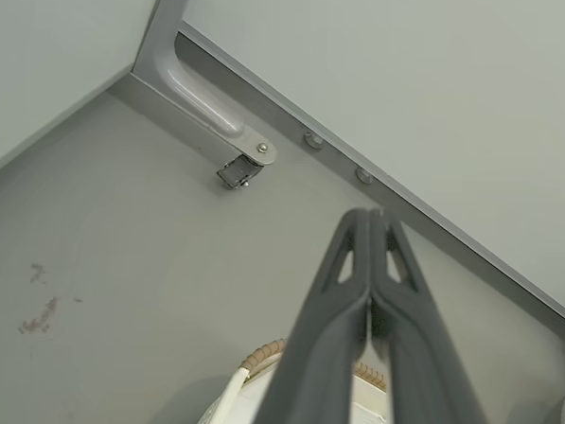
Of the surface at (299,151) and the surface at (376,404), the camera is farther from the surface at (299,151).
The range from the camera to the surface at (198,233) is sixty-two centimetres.
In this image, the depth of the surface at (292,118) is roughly seventy-six centimetres.
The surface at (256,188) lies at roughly seventy centimetres from the camera.
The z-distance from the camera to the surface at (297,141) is eighty centimetres.
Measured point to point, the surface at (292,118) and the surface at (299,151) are six centimetres apart.
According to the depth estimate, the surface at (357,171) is eighty-two centimetres from the camera.
